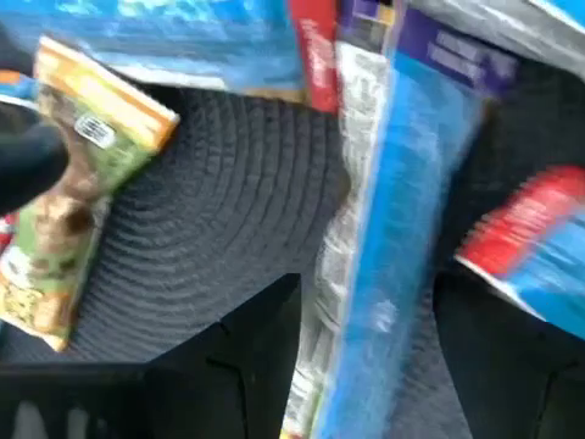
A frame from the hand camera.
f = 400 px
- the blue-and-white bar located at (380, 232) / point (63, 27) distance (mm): 109
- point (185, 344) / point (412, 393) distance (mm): 87
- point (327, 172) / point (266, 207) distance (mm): 25
